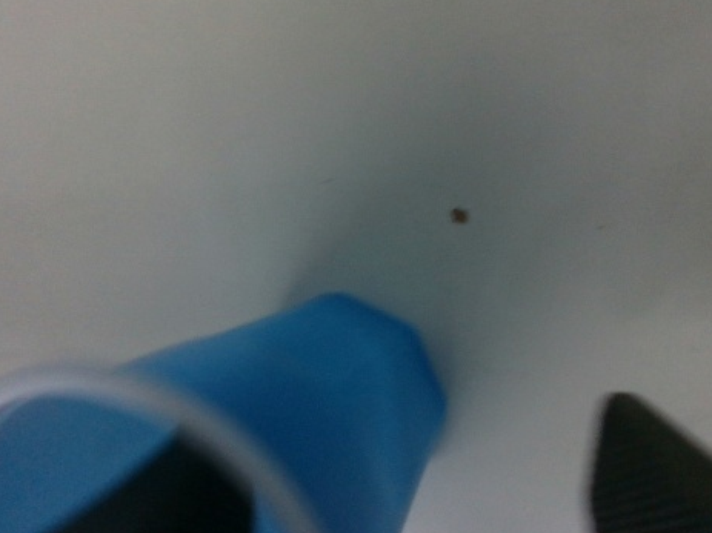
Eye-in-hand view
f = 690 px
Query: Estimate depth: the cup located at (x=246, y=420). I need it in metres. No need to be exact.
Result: 0.11 metres
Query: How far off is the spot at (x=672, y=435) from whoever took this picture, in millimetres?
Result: 98 millimetres
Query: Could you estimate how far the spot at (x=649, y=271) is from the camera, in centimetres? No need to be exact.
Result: 14 centimetres
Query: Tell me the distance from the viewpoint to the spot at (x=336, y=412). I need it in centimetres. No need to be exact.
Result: 13 centimetres
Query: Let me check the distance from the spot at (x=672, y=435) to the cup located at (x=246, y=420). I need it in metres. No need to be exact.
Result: 0.06 metres
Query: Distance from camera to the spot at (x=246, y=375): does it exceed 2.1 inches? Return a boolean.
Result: true
